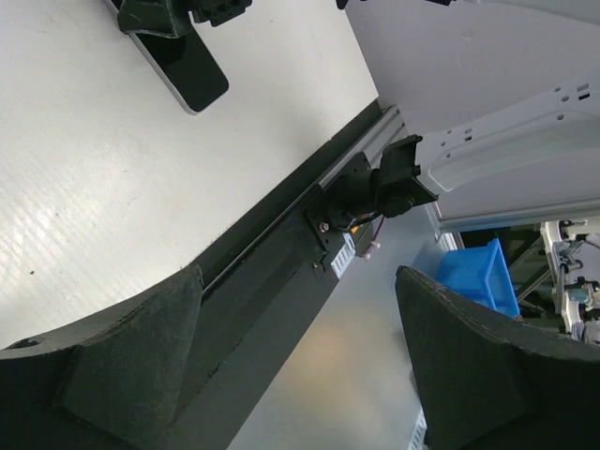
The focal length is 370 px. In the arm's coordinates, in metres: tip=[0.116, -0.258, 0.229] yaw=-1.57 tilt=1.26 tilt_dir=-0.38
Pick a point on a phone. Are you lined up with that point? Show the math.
Phone: at (182, 61)
Spot straight below the gripper: (92, 288)
Gap right in the image ≈ 0.057 m
Gap up in the image ≈ 0.230 m
Image right, in the arm's axes = (cos(yaw), sin(yaw)) = (cos(-1.57), sin(-1.57)) = (0.001, -1.000)
Image up, in the arm's axes = (-sin(yaw), cos(yaw)) = (1.000, 0.001)
Move = gap right · image right + gap up · image up = 0.057 · (0.001, -1.000) + 0.230 · (1.000, 0.001) = (0.230, -0.057) m
Target = tip + move = (0.116, -0.258) + (0.230, -0.057) = (0.346, -0.315) m
Distance to move = √(0.230² + (-0.057)²) = 0.237 m
Lined up (within 0.02 m)? 0.237 ≥ 0.02, so no
